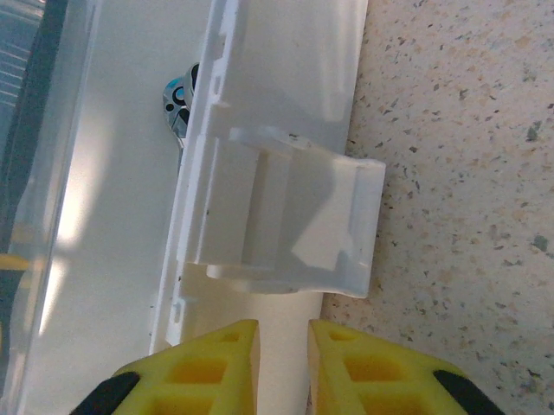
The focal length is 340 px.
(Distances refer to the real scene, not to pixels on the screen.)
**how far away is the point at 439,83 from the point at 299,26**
5.1 cm.

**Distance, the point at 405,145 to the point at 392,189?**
1.6 cm.

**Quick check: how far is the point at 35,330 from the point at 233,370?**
19.1 cm.

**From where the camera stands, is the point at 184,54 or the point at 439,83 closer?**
The point at 439,83.

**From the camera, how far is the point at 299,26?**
11.4 cm.

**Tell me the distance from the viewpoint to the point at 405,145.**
12.0 cm.

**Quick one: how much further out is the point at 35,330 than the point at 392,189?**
7.4 cm.

